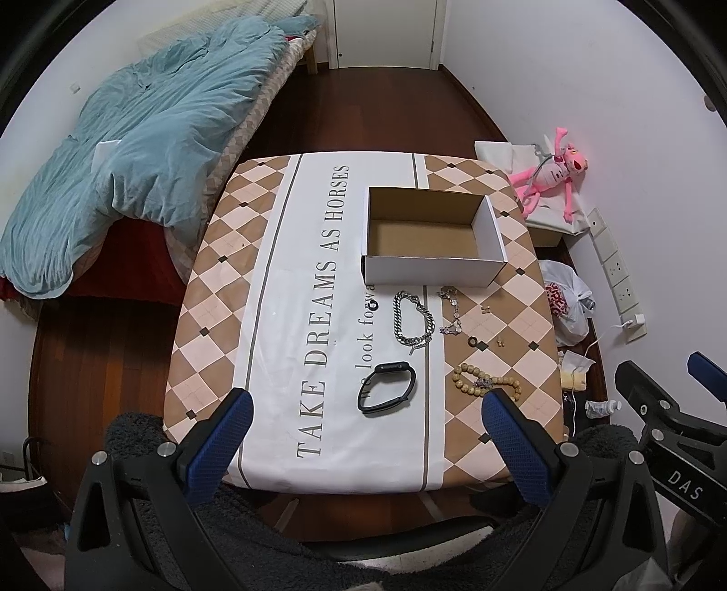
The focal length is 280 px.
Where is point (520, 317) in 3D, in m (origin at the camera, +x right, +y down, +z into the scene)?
(0.225, 0.013, 0.358)

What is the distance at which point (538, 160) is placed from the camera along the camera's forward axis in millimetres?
834

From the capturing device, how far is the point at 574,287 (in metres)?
0.68

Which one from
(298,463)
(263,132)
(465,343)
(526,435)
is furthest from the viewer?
(263,132)

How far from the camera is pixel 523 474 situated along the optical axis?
6.9 cm

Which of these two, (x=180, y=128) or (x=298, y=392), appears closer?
(x=298, y=392)

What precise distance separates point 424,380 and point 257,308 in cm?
24.2

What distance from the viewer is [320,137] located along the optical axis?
123.1cm

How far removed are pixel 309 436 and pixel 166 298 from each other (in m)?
0.58

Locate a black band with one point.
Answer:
[387,387]

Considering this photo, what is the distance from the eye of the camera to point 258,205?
0.45 meters

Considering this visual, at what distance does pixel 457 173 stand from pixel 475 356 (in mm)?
354

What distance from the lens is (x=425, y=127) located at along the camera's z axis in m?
1.28

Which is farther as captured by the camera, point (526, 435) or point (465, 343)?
point (465, 343)

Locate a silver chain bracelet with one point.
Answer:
(412,323)

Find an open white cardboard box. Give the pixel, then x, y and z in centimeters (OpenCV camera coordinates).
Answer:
[433, 237], at (10.6, -10.9, 41.0)

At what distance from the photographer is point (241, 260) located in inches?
15.73

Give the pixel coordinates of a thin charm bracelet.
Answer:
(456, 329)

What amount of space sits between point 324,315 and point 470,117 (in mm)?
1729

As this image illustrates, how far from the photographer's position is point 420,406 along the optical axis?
317mm

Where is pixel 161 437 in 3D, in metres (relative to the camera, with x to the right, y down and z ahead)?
(-0.276, 0.175, 0.276)
